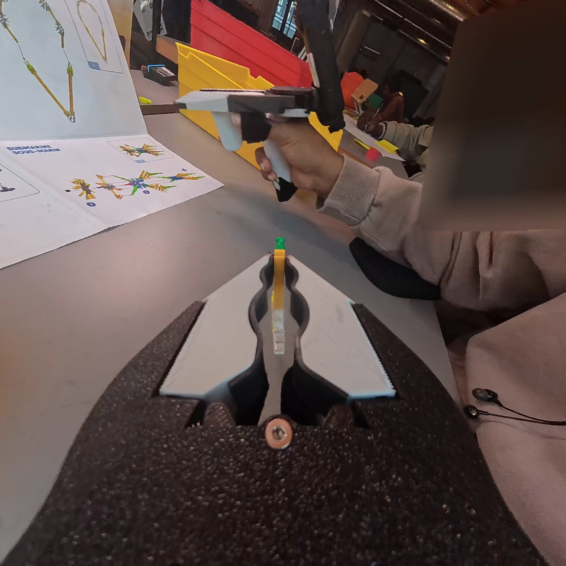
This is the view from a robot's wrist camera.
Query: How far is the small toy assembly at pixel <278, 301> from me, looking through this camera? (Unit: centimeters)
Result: 14.8
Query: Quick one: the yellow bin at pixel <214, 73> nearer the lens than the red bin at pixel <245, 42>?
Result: yes
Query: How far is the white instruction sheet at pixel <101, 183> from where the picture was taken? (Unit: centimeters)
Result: 25.8
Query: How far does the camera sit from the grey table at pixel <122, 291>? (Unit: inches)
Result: 7.4
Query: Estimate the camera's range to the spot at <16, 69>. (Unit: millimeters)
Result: 231
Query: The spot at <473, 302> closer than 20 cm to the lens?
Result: no
